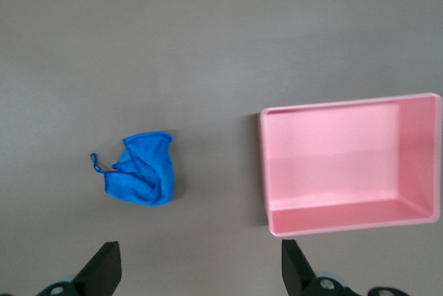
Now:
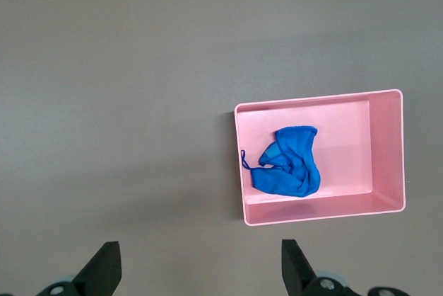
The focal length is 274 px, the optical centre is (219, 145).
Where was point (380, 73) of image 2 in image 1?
[410, 75]
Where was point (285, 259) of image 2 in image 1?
on the gripper
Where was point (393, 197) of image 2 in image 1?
[422, 204]
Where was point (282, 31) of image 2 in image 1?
[310, 29]
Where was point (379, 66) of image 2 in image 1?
[409, 68]
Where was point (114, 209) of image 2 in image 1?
[128, 215]
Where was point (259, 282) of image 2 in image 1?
[278, 288]
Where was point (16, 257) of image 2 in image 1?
[25, 264]
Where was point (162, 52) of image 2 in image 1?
[181, 49]
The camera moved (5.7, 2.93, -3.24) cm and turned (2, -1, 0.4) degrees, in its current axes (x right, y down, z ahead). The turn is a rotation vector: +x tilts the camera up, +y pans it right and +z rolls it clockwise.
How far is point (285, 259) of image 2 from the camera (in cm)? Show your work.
Same point in image 1: it moves with the camera, so can't triangulate
Estimated depth ≈ 14.2 cm
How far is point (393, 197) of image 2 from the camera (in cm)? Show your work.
Same point in image 1: (422, 204)
Lens distortion: small
Without the rotation = (422, 204) rotated by (-2, 1, -0.4) degrees = (432, 213)
Parallax in x = 432 − 393 = 39 px
Pixels from centre = 432 − 219 = 213 px
Depth = (focal length × move right − pixels from centre × move ahead) ÷ parallax = (274 × 5.7 − 213 × (-3.24)) ÷ 39 = (1561.8 − (-690.12)) ÷ 39 = 2251.92 ÷ 39 = 57.7 cm
